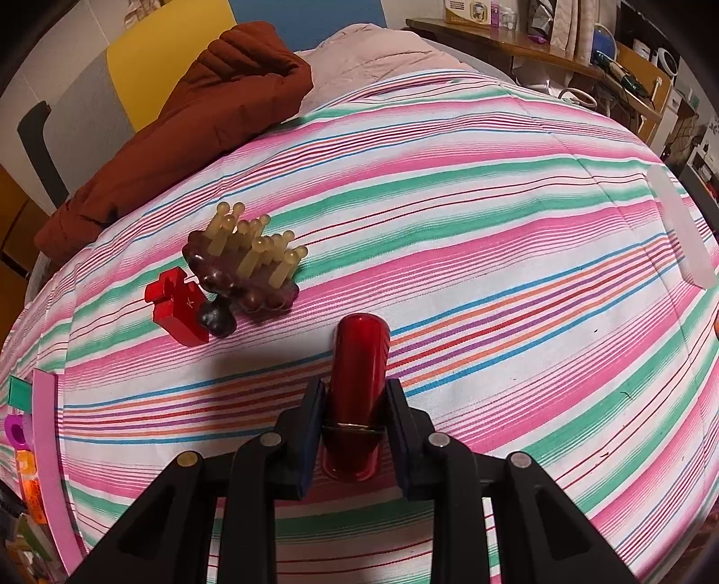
From the camera's view, does putting your hand on the left side of the red block near (x=178, y=301) and pushing move the red block near (x=178, y=301) toward the red cylinder near (x=353, y=428)?
=> yes
In a left-right flipped copy of this picture, which side would the red block near (x=178, y=301) be on relative to the red cylinder near (x=353, y=428), left or right?
=> right
If this image loads line by line from the bottom up, which of the red cylinder near (x=353, y=428) or the red block near (x=178, y=301) appears on screen first?
=> the red cylinder
